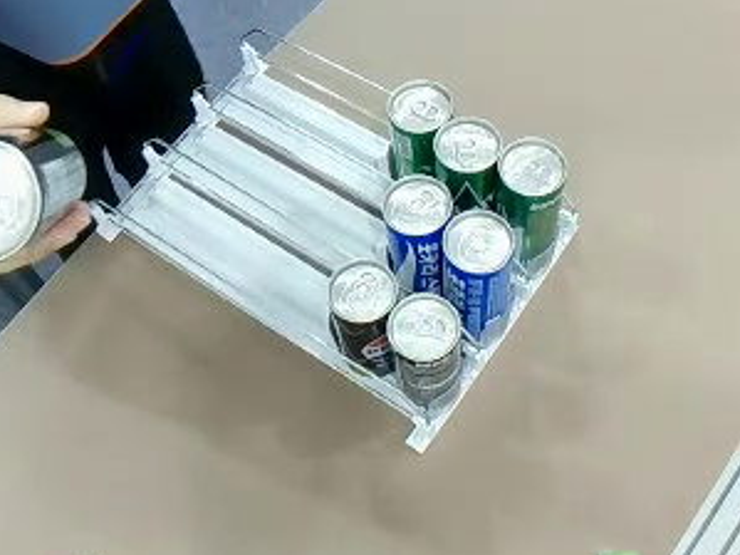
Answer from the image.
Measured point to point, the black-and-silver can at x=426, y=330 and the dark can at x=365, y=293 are 5 centimetres apart.
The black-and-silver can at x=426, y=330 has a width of 5 centimetres.
